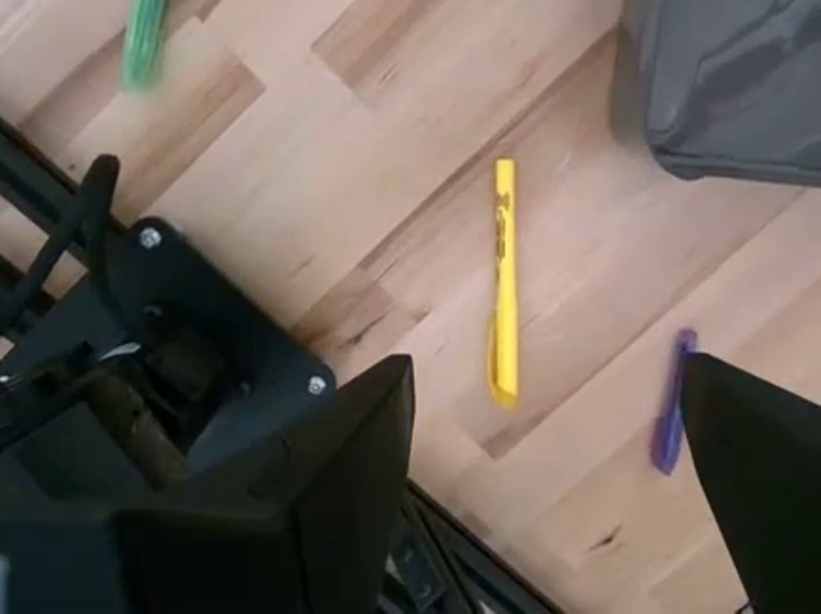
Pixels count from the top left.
<question>Suppose a calibration error shifted a marker from the purple marker seen at (666, 431) to the yellow marker seen at (502, 333). In which direction is the shift, right or left?</question>
<answer>Left</answer>
<question>Which side of the frame, right or left, would you cut away to lose the yellow marker seen at (502, 333) while keeping the purple marker seen at (666, 431)?</question>
<answer>Left</answer>
<question>If the image were displayed upside down on a monitor, which of the yellow marker seen at (502, 333) or the purple marker seen at (666, 431) would a viewer see further down the screen?</question>
<answer>The yellow marker</answer>
